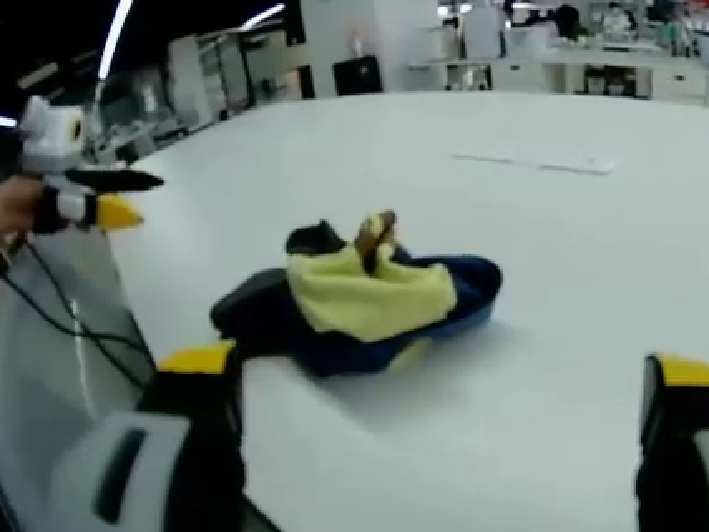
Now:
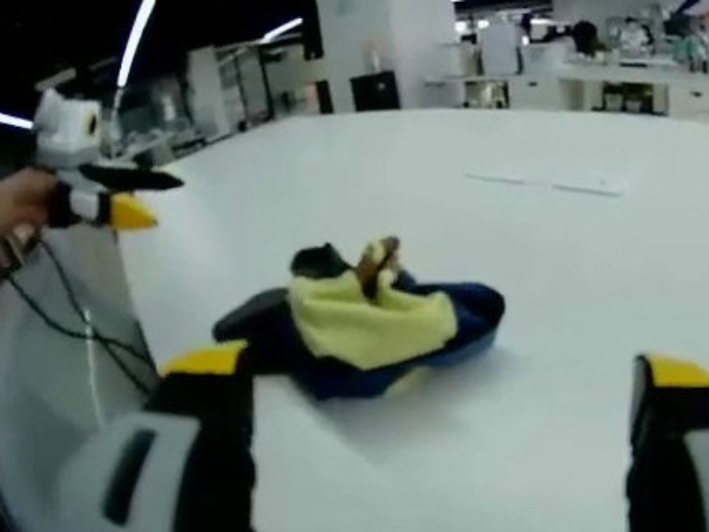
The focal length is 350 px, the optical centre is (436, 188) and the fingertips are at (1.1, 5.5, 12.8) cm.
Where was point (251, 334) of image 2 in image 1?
[249, 316]
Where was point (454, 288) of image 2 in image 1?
[452, 260]
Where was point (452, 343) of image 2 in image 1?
[453, 314]
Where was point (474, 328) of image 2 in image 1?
[472, 300]
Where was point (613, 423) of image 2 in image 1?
[618, 407]
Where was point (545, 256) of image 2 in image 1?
[536, 232]
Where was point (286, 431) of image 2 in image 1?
[288, 409]
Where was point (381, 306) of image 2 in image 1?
[381, 279]
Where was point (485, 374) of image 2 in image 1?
[484, 347]
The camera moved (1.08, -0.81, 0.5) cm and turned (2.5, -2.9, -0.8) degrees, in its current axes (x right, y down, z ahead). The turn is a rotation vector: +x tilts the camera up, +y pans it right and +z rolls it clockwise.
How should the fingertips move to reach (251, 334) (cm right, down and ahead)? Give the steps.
Match in image 1: (249, 316)
Lens distortion: too large to triangulate
Estimated depth ≈ 25.6 cm
Right of the camera ≈ -16.1 cm
Down from the camera ≈ 12.8 cm
Offset = (right, down, depth) - fingertips = (-16.1, 12.8, 25.6) - (1.1, 5.5, 12.8) = (-17.2, 7.3, 12.8) cm
Between the fingers? no
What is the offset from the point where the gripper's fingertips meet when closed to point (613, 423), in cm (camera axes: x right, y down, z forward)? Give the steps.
Match in image 1: (618, 407)
Lens distortion: too large to triangulate
Estimated depth ≈ 16.9 cm
Right of the camera ≈ 11.6 cm
Down from the camera ≈ 15.3 cm
Offset = (right, down, depth) - fingertips = (11.6, 15.3, 16.9) - (1.1, 5.5, 12.8) = (10.5, 9.8, 4.1) cm
Between the fingers? no
